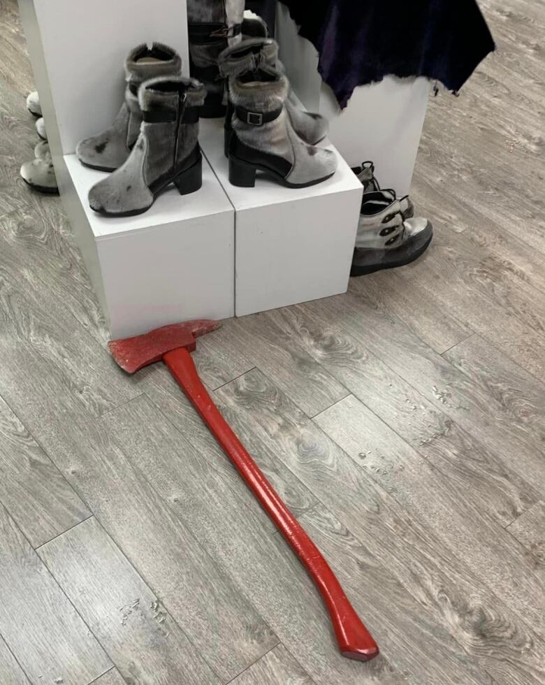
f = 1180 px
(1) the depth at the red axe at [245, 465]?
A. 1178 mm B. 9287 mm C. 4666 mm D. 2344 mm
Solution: D
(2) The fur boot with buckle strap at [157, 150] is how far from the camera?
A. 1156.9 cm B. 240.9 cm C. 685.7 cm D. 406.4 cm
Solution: B
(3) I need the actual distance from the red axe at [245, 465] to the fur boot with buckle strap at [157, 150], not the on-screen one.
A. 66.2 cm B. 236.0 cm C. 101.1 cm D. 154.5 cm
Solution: A
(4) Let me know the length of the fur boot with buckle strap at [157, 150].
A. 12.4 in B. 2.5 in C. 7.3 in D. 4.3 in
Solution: A
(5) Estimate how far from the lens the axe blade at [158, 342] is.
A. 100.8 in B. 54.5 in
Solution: A
